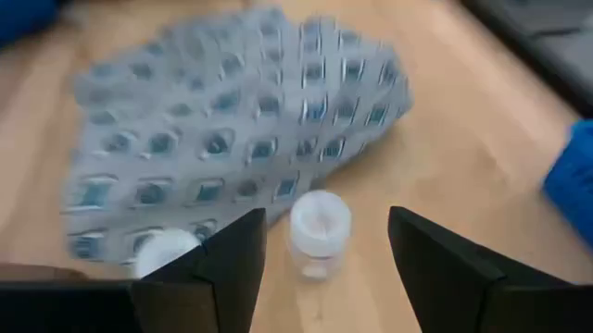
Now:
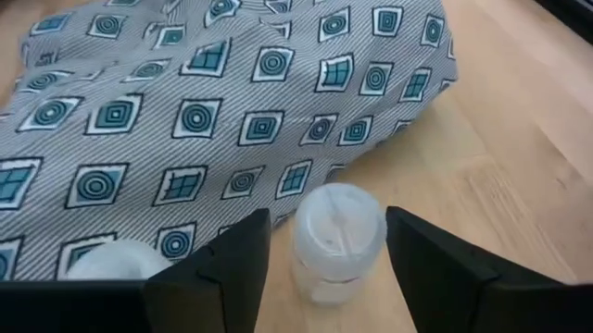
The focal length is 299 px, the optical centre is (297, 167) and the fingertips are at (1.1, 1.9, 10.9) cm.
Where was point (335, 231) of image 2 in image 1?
[317, 224]
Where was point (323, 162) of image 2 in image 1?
[308, 173]
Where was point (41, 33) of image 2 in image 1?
[94, 80]
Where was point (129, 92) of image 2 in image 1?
[168, 127]
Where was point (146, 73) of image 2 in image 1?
[179, 113]
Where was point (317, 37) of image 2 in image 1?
[301, 83]
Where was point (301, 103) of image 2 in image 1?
[290, 131]
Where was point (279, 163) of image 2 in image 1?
[275, 175]
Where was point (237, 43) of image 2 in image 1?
[244, 90]
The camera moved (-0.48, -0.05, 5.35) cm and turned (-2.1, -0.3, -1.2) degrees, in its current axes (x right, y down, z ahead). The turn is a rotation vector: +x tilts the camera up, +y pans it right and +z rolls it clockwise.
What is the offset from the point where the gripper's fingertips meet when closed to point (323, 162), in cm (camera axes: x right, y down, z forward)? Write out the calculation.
In image 1: (308, 173)
Lens distortion: small
Without the rotation = (308, 173) rotated by (2.1, 0.3, 1.2) degrees = (310, 162)
Parallax in x = 310 - 323 = -13 px
Pixels from centre = 310 - 297 = 13 px
Depth = (focal length * move right - pixels from centre * move ahead) / parallax = (299 * (-0.48) - 13 * 5.35) / (-13) = (-143.52 - 69.55) / (-13) = -213.07 / (-13) = 16.4 cm
Right of the camera = (x - centre x) * depth / focal length = (323 - 297) * 16.4 / 299 = 1.4 cm
Down from the camera = (y - centre y) * depth / focal length = (162 - 167) * 16.4 / 299 = -0.3 cm
Offset = (right, down, depth) - fingertips = (1.4, -0.3, 16.4) - (1.1, 1.9, 10.9) = (0.3, -2.2, 5.5) cm
If I closed now, would that point be between the fingertips? no
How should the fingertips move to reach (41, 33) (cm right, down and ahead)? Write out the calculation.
In image 1: (94, 80)
Lens distortion: small
Without the rotation = (94, 80) rotated by (2.1, 0.3, 1.2) degrees = (96, 64)
Parallax in x = 96 - 41 = 55 px
Pixels from centre = 96 - 297 = -201 px
Depth = (focal length * move right - pixels from centre * move ahead) / parallax = (299 * (-0.48) - (-201) * 5.35) / 55 = (-143.52 - (-1075.35)) / 55 = 931.83 / 55 = 16.9 cm
Right of the camera ≈ -14.7 cm
Down from the camera ≈ -7.7 cm
Offset = (right, down, depth) - fingertips = (-14.7, -7.7, 16.9) - (1.1, 1.9, 10.9) = (-15.8, -9.6, 6.0) cm
If I closed now, would that point be between the fingertips? no
